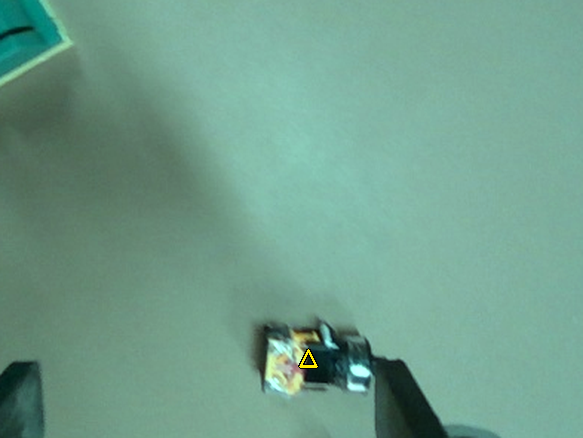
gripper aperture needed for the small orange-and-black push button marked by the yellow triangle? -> Around 0.036 meters, I'd say.
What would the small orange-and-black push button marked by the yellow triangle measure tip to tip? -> 0.067 meters end to end.
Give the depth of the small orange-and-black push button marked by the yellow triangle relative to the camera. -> About 0.347 meters.
